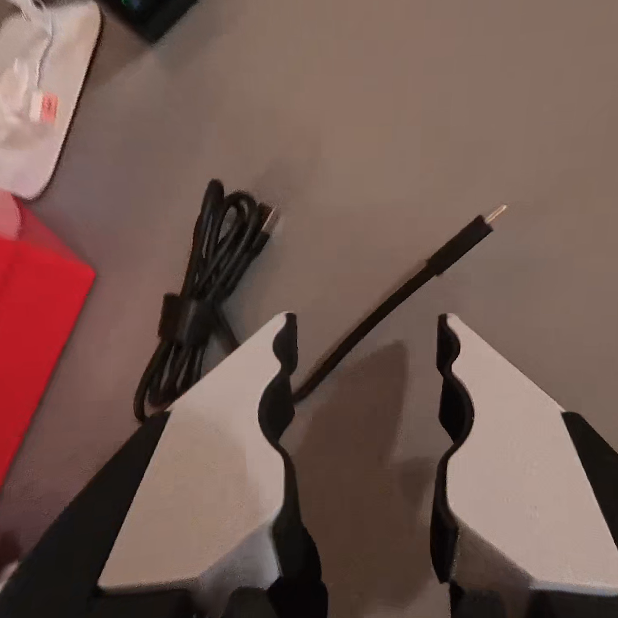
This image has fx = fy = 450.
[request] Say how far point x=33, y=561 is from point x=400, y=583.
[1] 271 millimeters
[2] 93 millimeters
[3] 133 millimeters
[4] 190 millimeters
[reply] [3] 133 millimeters
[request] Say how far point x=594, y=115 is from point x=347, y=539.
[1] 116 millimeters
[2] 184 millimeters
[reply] [2] 184 millimeters
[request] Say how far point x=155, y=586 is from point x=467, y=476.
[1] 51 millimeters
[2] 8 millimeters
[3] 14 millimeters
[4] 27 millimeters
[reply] [1] 51 millimeters
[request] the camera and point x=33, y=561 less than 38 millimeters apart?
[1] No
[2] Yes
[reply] [1] No
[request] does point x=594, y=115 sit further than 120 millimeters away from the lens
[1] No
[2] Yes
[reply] [2] Yes
